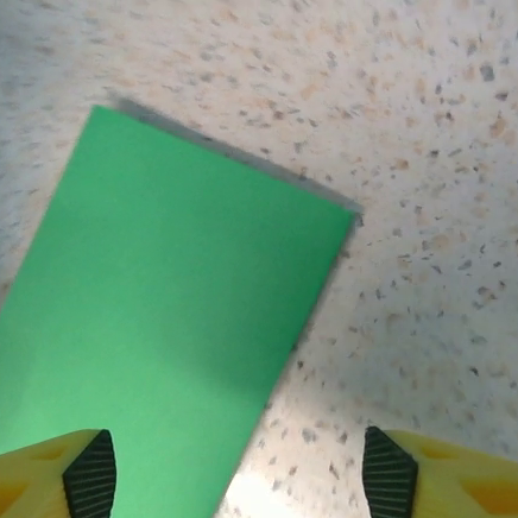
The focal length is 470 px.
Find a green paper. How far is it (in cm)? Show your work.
Position in the image: (175, 270)
Endpoints: (13, 285), (265, 402)
Size in the image = sqrt((265 - 13)**2 + (402 - 285)**2) = 278 px
Actual size ~ 9.4 cm
Depth = focal length * actual size / size in the image = 470 * 9.4 / 278 = 15.9 cm
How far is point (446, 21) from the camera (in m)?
0.130
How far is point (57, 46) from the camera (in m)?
0.174
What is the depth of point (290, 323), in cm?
14.0
